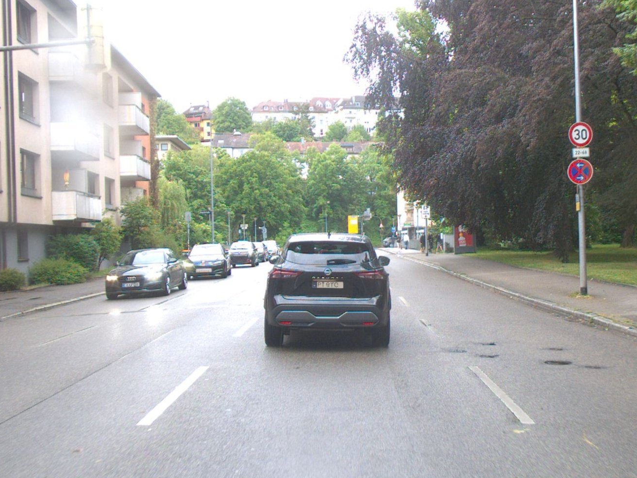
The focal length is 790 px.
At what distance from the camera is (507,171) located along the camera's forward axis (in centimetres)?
3830

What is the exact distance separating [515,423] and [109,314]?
1357cm

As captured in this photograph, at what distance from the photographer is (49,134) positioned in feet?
109

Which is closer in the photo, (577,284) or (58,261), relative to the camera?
(577,284)

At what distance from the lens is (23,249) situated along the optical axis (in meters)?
31.7

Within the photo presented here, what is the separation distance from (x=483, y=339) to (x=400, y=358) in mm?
2515

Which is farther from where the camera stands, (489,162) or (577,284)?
(489,162)

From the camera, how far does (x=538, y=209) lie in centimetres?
3376

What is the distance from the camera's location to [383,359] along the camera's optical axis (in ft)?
33.6

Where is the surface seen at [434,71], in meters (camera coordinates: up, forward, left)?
(9.07, 44.38, -6.59)

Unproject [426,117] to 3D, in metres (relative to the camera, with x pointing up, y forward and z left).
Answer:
(6.81, 46.22, -6.37)

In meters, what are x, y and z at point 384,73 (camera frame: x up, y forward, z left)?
(8.78, 43.73, -3.70)

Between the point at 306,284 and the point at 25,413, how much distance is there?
4182 mm

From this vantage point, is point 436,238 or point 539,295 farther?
point 436,238

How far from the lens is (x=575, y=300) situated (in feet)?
58.6

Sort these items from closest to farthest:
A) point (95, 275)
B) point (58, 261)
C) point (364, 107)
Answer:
point (58, 261), point (95, 275), point (364, 107)

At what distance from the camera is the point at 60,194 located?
110ft

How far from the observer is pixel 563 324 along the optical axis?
568 inches

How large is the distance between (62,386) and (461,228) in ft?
157

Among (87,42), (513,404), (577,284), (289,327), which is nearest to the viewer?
(513,404)

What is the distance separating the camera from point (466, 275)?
31135mm

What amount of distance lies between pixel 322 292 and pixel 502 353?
2.59 metres

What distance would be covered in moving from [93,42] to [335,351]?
8703 millimetres
